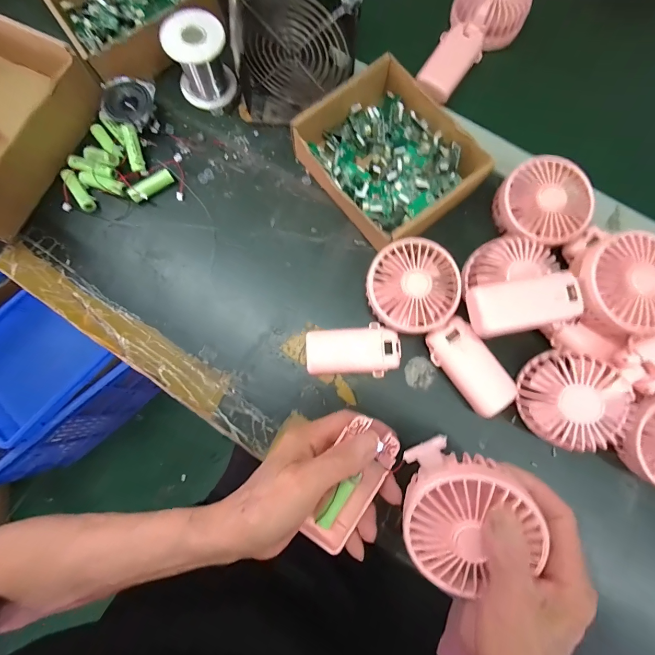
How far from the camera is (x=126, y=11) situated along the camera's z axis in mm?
400

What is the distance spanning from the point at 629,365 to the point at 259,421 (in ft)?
1.116

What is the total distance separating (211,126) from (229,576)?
480 millimetres

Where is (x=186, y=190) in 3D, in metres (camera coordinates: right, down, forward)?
(-0.159, -0.154, 0.380)

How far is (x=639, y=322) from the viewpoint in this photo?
29.4cm

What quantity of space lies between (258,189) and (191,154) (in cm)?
8.9

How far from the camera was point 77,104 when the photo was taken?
1.177 ft

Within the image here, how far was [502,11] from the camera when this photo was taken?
0.391 meters

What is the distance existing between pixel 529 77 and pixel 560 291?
620 mm

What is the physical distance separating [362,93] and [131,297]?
338 millimetres

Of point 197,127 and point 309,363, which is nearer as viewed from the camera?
point 309,363

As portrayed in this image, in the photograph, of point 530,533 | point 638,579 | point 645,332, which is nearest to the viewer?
point 530,533

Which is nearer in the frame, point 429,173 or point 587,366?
point 587,366

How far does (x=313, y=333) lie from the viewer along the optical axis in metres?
0.355

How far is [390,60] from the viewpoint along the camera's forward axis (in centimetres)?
35.4

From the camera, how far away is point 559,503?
23.7 centimetres

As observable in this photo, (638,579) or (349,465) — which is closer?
(349,465)

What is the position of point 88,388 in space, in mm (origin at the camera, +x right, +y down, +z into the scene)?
(-506, 128, 728)

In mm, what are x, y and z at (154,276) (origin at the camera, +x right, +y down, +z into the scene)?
(-192, -57, 378)

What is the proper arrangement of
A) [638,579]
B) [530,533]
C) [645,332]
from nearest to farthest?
[530,533] < [645,332] < [638,579]

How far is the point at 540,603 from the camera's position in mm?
213

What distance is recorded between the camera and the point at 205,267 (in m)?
0.382

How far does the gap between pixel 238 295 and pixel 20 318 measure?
0.672 meters
